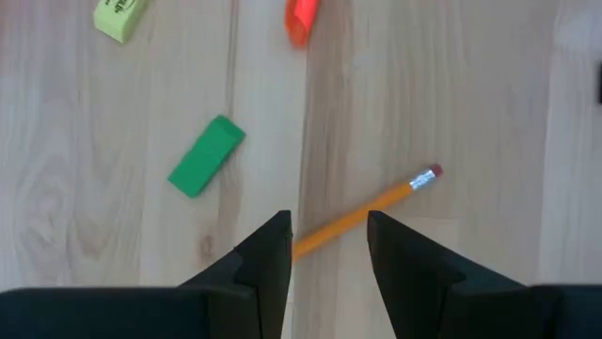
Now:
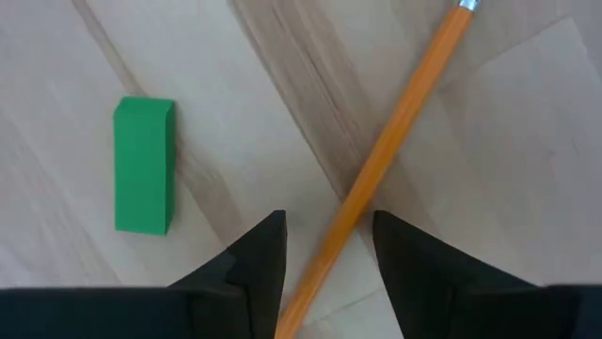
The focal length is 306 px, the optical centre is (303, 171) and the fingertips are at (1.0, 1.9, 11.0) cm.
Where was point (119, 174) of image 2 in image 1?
[190, 153]
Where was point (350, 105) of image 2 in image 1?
[332, 188]
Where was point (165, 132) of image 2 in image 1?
[230, 147]
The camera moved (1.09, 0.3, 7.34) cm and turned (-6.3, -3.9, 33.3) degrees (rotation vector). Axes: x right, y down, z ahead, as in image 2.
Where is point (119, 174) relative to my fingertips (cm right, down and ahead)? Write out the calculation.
Match in image 1: (190, 153)
Lens distortion: small
Without the rotation = (190, 153) rotated by (6.3, 3.9, -33.3) degrees = (211, 180)
Shift in x = 211 - 119 = 92 px
Pixels from centre = 211 - 303 = -92 px
Depth = (focal length * move right - pixels from centre * move ahead) / shift = (306 * 1.09 - (-92) * 7.34) / 92 = (333.54 - (-675.28)) / 92 = 1008.82 / 92 = 11.0 cm
Right of the camera = (x - centre x) * depth / focal length = (119 - 303) * 11.0 / 306 = -6.6 cm
Down from the camera = (y - centre y) * depth / focal length = (174 - 171) * 11.0 / 306 = 0.1 cm
From the fingertips = (right, down, depth) - fingertips = (-6.6, 0.1, 11.0) - (1.0, 1.9, 11.0) = (-7.6, -1.8, 0.0) cm
Between the fingers? no
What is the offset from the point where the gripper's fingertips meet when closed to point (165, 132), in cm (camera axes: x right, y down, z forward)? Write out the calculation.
Match in image 1: (230, 147)
Lens distortion: small
Without the rotation = (230, 147) rotated by (6.3, 3.9, -33.3) degrees = (240, 153)
Shift in x = 240 - 165 = 75 px
Pixels from centre = 240 - 303 = -63 px
Depth = (focal length * move right - pixels from centre * move ahead) / shift = (306 * 1.09 - (-63) * 7.34) / 75 = (333.54 - (-462.42)) / 75 = 795.96 / 75 = 10.6 cm
Right of the camera = (x - centre x) * depth / focal length = (165 - 303) * 10.6 / 306 = -4.8 cm
Down from the camera = (y - centre y) * depth / focal length = (132 - 171) * 10.6 / 306 = -1.4 cm
From the fingertips = (right, down, depth) - fingertips = (-4.8, -1.4, 10.6) - (1.0, 1.9, 11.0) = (-5.8, -3.3, -0.4) cm
Between the fingers? no
